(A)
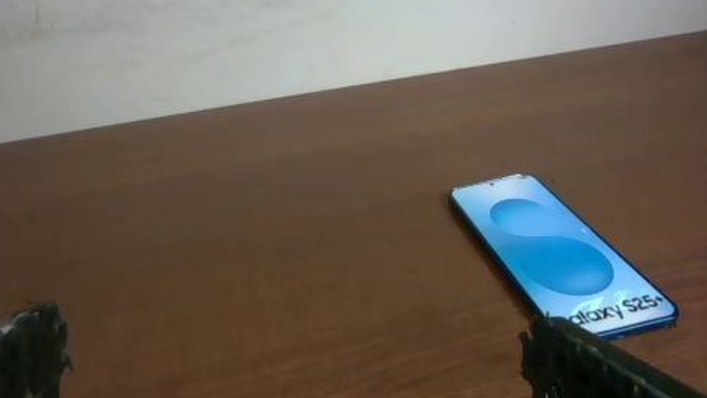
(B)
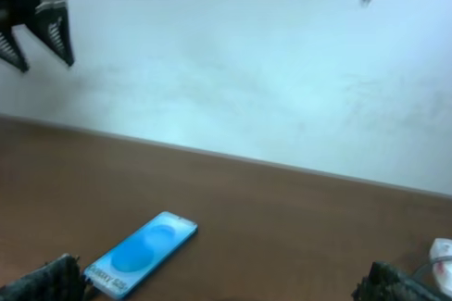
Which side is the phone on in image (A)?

right

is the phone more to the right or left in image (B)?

left

